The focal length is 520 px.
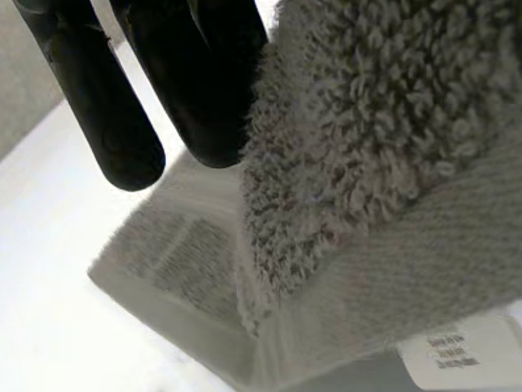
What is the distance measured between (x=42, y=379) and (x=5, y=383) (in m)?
0.043

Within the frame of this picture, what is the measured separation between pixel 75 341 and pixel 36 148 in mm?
398

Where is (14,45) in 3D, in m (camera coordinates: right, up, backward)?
(-0.331, 0.203, -0.692)

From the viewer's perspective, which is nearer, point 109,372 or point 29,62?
point 109,372

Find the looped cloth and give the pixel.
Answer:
(410, 116)

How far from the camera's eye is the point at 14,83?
70.7cm

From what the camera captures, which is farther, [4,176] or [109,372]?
[4,176]

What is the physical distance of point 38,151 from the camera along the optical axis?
2.128 feet

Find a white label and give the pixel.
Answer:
(469,353)

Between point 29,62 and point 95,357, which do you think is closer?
point 95,357

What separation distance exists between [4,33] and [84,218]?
378mm

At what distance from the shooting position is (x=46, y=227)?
488 millimetres

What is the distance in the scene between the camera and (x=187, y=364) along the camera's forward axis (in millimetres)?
273

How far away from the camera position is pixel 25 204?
0.559 m

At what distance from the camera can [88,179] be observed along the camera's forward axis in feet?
1.644

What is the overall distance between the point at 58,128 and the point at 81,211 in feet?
0.814

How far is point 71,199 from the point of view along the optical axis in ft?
1.619

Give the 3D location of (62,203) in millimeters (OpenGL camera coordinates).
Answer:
(-189, -6, -499)

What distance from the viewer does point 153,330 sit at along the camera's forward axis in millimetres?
306
